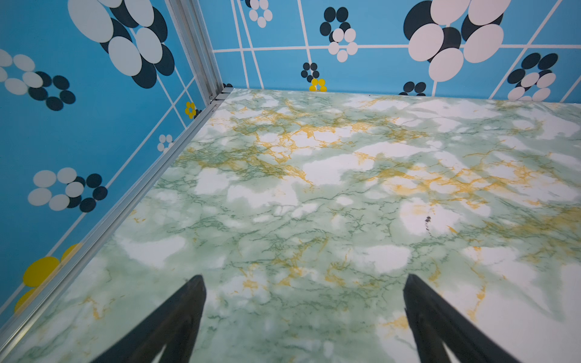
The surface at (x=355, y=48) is 2.5 inches above the table.
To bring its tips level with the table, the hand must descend 3.4 inches.
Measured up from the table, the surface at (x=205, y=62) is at 1.8 inches.
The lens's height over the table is 7.4 inches.
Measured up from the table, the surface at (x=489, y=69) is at 1.4 inches.
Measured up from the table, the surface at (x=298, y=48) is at 2.5 inches.
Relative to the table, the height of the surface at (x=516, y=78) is 0.9 inches.
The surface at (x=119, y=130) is 1.3 inches above the table.
